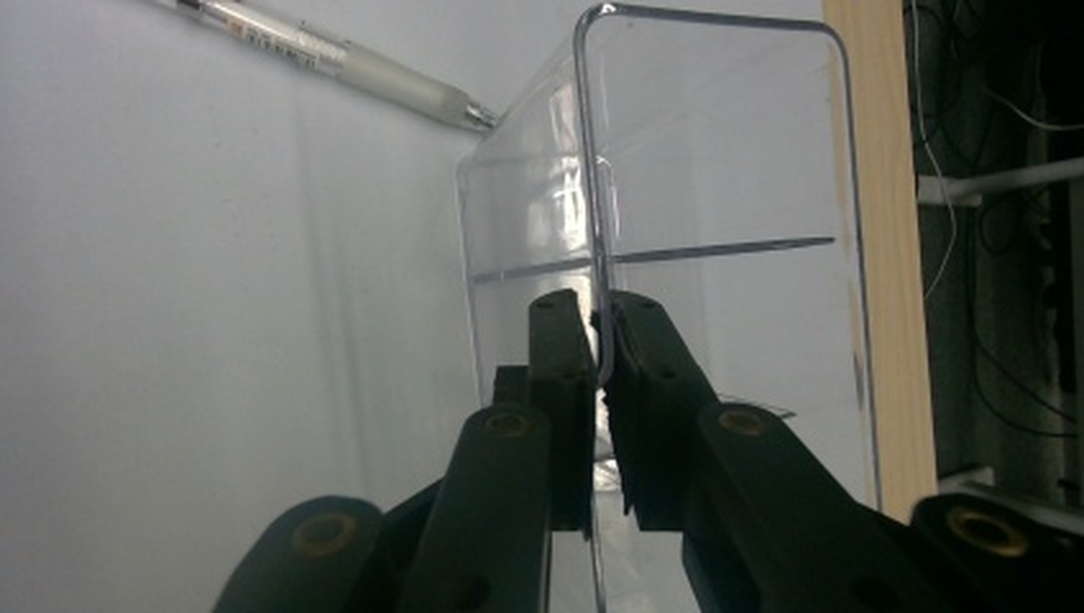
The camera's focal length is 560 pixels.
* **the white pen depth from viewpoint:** 15.8 centimeters
